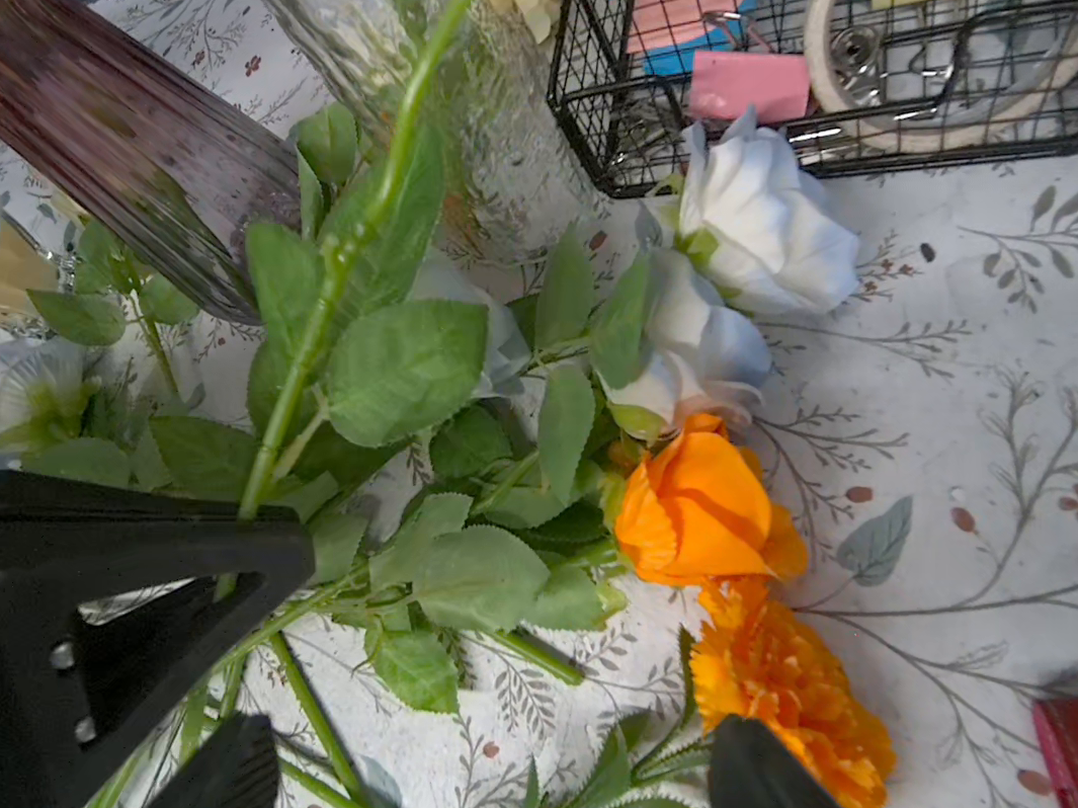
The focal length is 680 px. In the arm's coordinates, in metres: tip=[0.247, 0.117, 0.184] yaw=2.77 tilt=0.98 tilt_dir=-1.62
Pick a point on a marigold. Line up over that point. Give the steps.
Marigold: at (766, 670)
Where the gripper would land: (715, 729)
Offset right in the image: about 0.024 m
Offset up in the image: about 0.015 m
Image right, in the arm's axes = (cos(yaw), sin(yaw)) = (cos(2.77), sin(2.77)) = (-0.932, 0.363)
Image up, in the arm's axes = (-sin(yaw), cos(yaw)) = (-0.363, -0.932)
Move = offset right * image right + offset up * image up = 0.024 * (-0.932, 0.363) + 0.015 * (-0.363, -0.932) = (-0.028, -0.005) m
New position = tip + move = (0.247, 0.117) + (-0.028, -0.005) = (0.219, 0.112) m
Length of the move = sqrt((-0.028)^2 + (-0.005)^2) = 0.028 m
Lined up already (within 0.02 m)? 0.028 >= 0.02, so no
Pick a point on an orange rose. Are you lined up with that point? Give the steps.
Orange rose: at (699, 522)
Where the gripper would land: (715, 729)
Offset right in the image: about 0.011 m (measured parallel to the ground, though from here the point appears left of the landing spot)
Offset up in the image: about 0.056 m
Image right, in the arm's axes = (cos(yaw), sin(yaw)) = (cos(2.77), sin(2.77)) = (-0.932, 0.363)
Image up, in the arm's axes = (-sin(yaw), cos(yaw)) = (-0.363, -0.932)
Move = offset right * image right + offset up * image up = 0.011 * (-0.932, 0.363) + 0.056 * (-0.363, -0.932) = (-0.031, -0.048) m
New position = tip + move = (0.247, 0.117) + (-0.031, -0.048) = (0.216, 0.069) m
Length of the move = sqrt((-0.031)^2 + (-0.048)^2) = 0.057 m
Lined up (within 0.02 m)? 0.057 >= 0.02, so no
